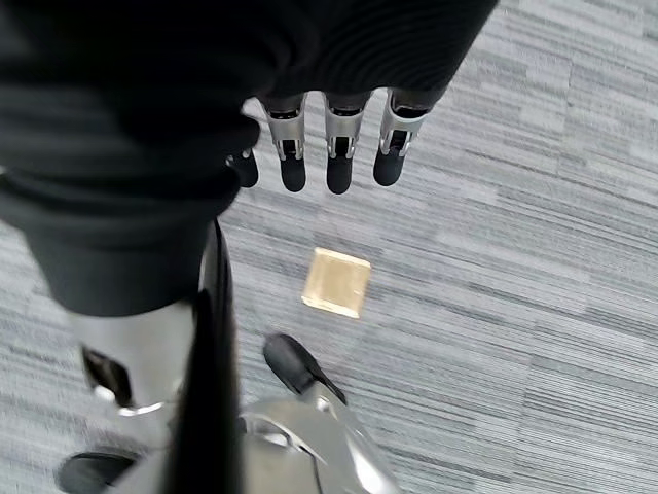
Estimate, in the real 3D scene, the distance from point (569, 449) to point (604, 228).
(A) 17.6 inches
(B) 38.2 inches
A
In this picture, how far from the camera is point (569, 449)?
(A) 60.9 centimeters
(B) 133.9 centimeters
A
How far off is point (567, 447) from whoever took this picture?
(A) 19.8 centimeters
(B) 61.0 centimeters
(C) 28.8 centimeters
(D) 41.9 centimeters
B
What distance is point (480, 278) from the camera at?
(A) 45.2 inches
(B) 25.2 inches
B
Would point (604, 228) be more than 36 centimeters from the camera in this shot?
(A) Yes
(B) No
A
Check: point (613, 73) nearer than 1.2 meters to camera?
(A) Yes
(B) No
A
